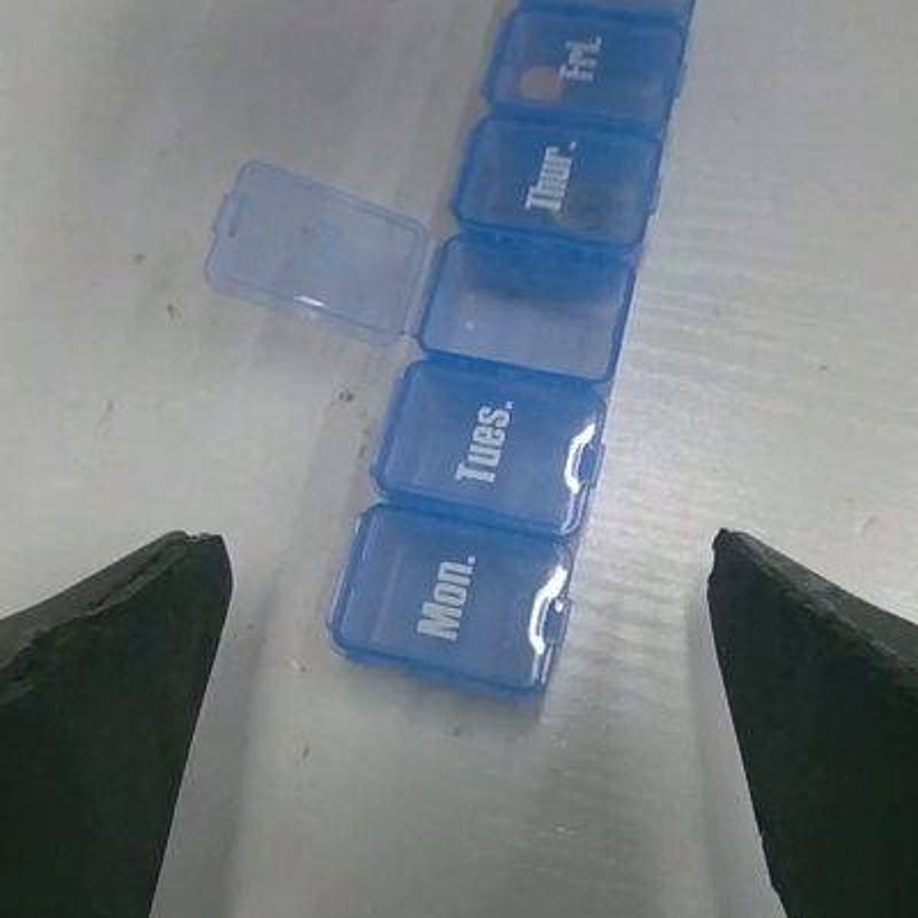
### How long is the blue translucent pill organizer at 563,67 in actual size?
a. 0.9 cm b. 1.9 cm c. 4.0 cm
c. 4.0 cm

